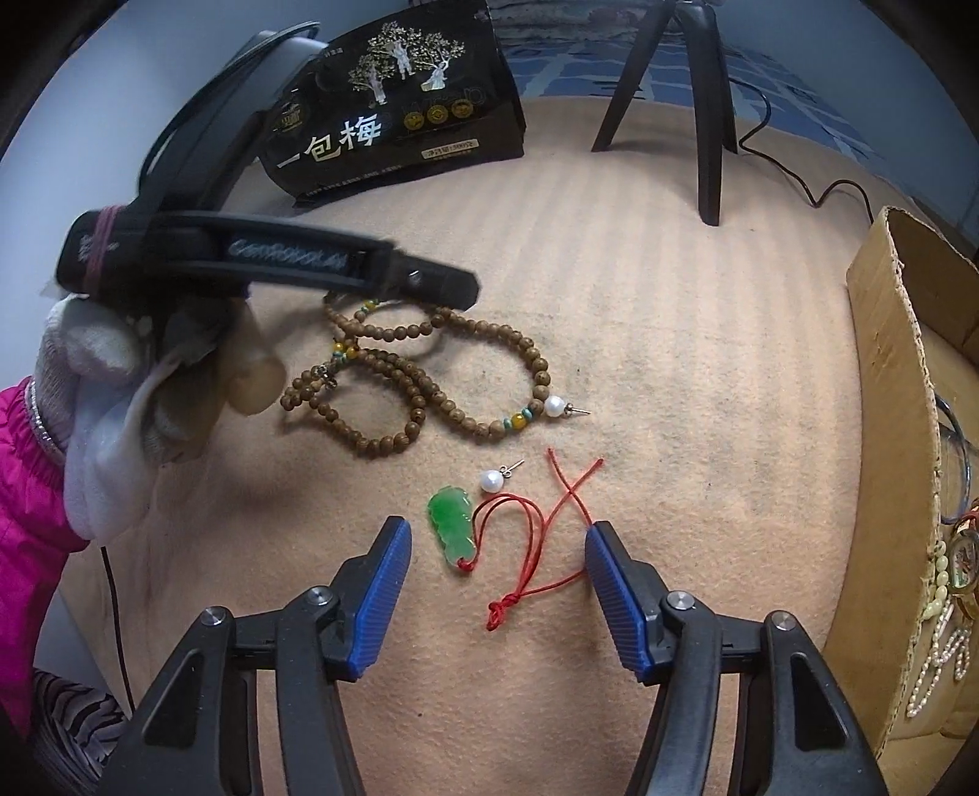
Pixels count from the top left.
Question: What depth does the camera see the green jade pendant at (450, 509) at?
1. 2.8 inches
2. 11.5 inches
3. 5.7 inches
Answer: 3. 5.7 inches

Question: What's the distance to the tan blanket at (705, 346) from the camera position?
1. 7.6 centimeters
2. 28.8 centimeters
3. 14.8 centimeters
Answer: 3. 14.8 centimeters

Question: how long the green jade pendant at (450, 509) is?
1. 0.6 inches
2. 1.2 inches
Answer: 2. 1.2 inches

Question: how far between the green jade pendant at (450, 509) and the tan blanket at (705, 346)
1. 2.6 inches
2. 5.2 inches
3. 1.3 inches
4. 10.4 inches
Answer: 2. 5.2 inches

